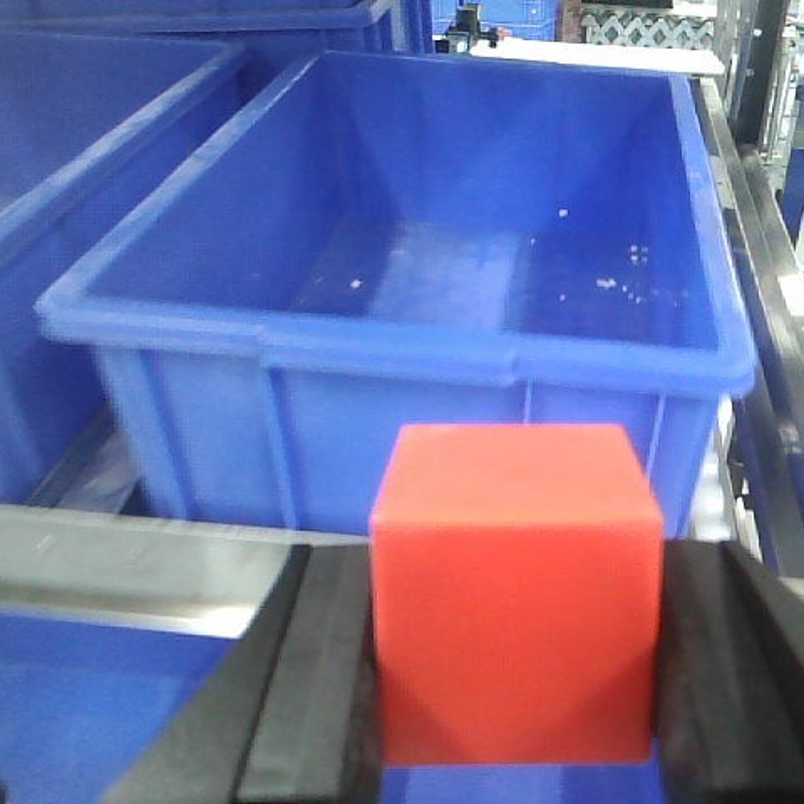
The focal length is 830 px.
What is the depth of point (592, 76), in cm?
76.9
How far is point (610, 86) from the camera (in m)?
0.774
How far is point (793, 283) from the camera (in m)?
0.804
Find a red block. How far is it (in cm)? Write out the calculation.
Location: (516, 587)
Endpoints: (374, 613), (660, 613)
Size in the image = 660 - 374 = 286 px
True size: about 3.4 cm
Distance from the camera = focal length * true size / size in the image = 830 * 3.4 / 286 = 9.9 cm
